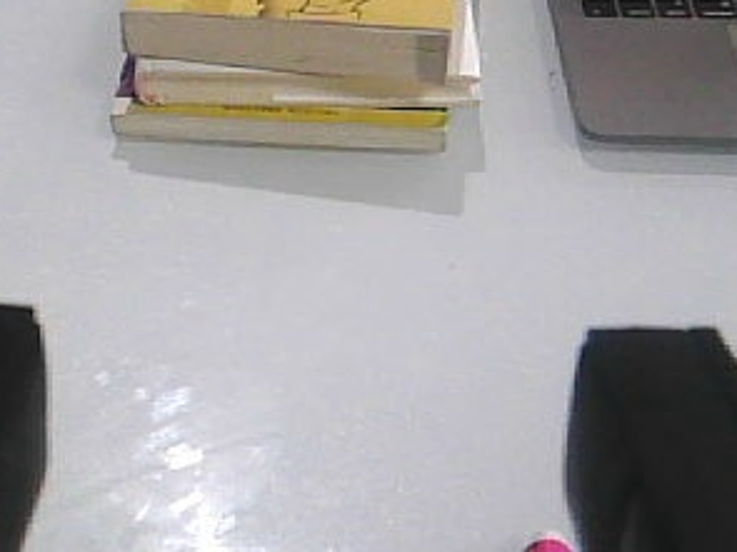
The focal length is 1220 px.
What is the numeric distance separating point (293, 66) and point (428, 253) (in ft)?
0.338

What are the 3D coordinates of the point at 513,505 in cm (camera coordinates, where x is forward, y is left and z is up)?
(44.0, -5.0, -7.8)

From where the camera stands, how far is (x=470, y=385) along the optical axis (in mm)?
473

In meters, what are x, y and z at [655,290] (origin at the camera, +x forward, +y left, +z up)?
(0.509, -0.117, -0.005)

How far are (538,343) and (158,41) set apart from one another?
0.210 meters

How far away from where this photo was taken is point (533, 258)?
518 mm

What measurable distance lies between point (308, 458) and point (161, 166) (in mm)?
167

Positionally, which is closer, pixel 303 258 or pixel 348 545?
pixel 348 545

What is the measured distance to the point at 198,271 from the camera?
0.506m

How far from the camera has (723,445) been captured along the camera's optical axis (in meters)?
0.096

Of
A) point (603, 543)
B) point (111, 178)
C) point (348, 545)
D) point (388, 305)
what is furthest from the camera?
point (111, 178)

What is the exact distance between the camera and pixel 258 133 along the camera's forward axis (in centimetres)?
55.4

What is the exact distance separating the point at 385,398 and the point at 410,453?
0.025m

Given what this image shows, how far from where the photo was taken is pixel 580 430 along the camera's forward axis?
0.368 feet

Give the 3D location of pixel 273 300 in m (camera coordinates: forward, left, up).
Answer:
(0.496, 0.038, -0.010)

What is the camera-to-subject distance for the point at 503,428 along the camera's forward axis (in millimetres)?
461

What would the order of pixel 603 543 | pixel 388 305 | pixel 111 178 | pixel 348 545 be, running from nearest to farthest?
pixel 603 543
pixel 348 545
pixel 388 305
pixel 111 178

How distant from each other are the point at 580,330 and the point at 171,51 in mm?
214

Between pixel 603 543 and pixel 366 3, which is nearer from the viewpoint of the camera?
pixel 603 543

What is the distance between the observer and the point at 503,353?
0.484 metres

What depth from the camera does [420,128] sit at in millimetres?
549

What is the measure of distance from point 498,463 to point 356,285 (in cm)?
9.6

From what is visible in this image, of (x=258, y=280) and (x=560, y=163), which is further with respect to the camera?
(x=560, y=163)
